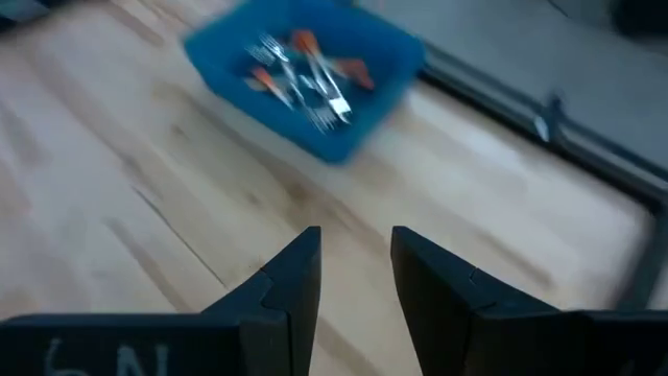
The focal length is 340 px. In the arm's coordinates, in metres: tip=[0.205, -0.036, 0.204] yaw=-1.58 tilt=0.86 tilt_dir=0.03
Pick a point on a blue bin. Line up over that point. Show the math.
Blue bin: pixel (397, 52)
Where the gripper would land: (354, 326)
Error right in the picture ≈ 0.063 m
Error up in the picture ≈ 0.327 m
Picture right, in the arm's axes = (cos(yaw), sin(yaw)) = (cos(-1.58), sin(-1.58)) = (-0.009, -1.000)
Picture up, in the arm's axes = (-sin(yaw), cos(yaw)) = (1.000, -0.009)
Move = error right × picture right + error up × picture up = 0.063 × (-0.009, -1.000) + 0.327 × (1.000, -0.009) = (0.326, -0.066) m
Target = tip + move = (0.205, -0.036) + (0.326, -0.066) = (0.531, -0.102) m
Length of the move = √(0.326² + (-0.066)²) = 0.333 m
Lined up before moving (within 0.02 m)? 0.333 ≥ 0.02, so no
